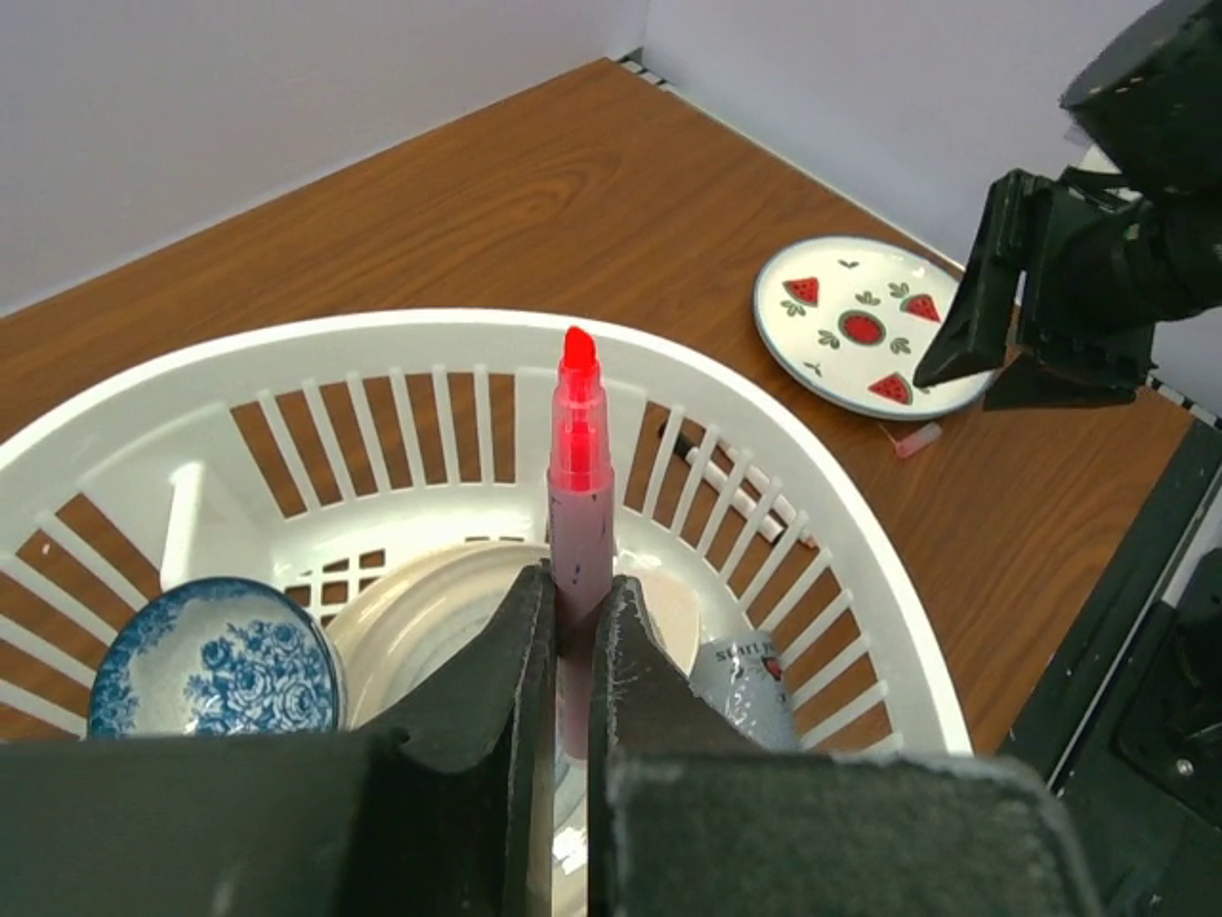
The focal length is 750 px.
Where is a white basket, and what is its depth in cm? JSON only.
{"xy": [167, 453], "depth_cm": 36.1}
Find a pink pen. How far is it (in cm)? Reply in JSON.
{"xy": [579, 472], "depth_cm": 11.8}
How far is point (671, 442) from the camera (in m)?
0.41
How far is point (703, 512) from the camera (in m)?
0.51
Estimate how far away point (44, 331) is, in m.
0.54
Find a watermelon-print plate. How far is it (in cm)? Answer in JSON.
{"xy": [850, 310], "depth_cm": 63.6}
